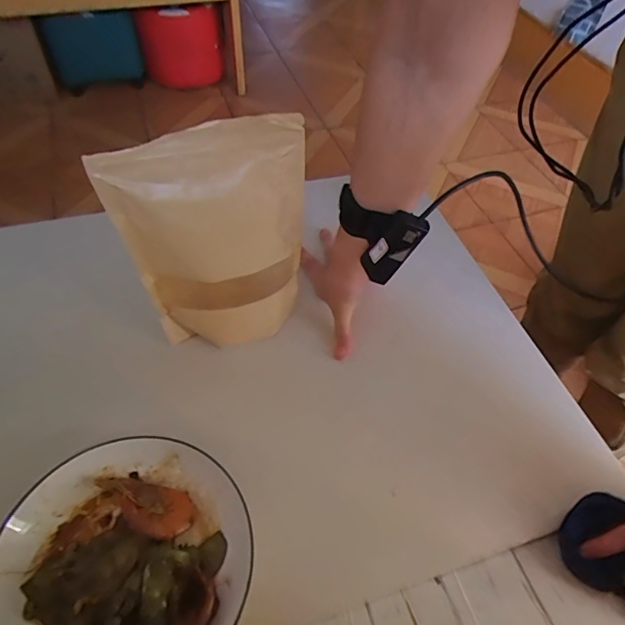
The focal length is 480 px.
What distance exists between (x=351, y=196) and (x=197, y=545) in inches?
13.46

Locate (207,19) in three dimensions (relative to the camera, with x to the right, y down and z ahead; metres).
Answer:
(-0.395, -1.098, 1.809)

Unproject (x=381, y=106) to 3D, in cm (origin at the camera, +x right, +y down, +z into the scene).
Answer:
(5.4, -16.2, 38.0)

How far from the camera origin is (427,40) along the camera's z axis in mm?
329

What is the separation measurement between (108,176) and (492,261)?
1.165 metres

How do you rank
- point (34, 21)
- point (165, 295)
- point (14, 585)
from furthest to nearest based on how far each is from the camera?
point (34, 21)
point (165, 295)
point (14, 585)

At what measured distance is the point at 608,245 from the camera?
0.615 meters

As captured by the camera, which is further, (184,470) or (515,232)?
(515,232)

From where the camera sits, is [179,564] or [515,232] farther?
[515,232]

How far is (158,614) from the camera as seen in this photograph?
368 mm

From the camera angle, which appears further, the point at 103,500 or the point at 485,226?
the point at 485,226

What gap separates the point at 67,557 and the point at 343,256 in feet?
1.198

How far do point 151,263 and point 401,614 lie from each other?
1.256ft

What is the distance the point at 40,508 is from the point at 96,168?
290 millimetres

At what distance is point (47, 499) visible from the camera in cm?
41.7

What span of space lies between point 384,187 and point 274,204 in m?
0.101

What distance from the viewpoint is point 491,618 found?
16.37 inches

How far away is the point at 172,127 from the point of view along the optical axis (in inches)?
65.17

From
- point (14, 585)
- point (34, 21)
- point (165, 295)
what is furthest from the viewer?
point (34, 21)

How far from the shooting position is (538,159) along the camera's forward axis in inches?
63.17

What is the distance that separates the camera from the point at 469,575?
432 millimetres

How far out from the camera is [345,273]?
0.516 meters

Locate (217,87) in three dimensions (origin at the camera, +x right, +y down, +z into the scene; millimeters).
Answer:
(-327, -771, 1655)
